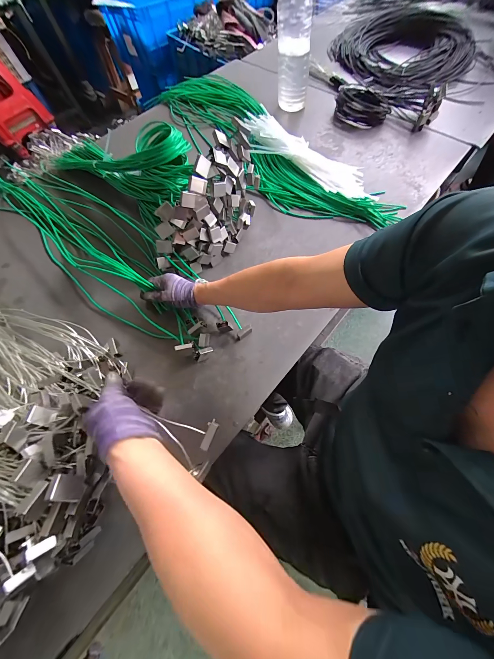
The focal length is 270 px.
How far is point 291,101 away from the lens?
0.817 m

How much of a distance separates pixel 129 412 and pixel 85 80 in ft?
9.082

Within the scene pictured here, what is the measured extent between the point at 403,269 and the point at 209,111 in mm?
992

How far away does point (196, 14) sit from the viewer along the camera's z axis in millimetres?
1206

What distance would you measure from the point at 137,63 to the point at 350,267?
1982 mm

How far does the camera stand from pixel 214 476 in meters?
0.516

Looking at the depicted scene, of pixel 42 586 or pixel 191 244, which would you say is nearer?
pixel 42 586

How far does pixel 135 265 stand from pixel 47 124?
216.1 centimetres

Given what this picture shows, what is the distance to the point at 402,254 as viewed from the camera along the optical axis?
0.857 feet

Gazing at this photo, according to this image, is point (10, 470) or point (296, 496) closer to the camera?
point (10, 470)

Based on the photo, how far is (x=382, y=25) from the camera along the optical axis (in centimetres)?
91.8

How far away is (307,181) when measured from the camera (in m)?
0.700

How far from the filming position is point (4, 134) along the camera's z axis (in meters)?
1.834

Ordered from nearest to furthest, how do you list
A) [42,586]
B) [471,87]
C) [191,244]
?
[42,586] → [191,244] → [471,87]

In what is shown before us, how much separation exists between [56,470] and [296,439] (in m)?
0.964

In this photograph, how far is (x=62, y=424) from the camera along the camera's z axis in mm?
405

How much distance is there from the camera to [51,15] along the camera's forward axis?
5.362ft

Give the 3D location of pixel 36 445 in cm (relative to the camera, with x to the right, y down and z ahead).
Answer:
(-27.5, 15.0, 39.1)

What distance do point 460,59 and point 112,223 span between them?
1284 mm

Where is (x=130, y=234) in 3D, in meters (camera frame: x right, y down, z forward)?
(-0.290, -0.243, 0.680)

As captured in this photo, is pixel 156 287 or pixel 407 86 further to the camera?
pixel 407 86

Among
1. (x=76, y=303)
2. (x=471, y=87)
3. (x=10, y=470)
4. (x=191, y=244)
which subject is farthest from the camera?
(x=471, y=87)

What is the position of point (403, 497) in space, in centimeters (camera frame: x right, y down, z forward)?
(13.8, 14.5, 23.8)
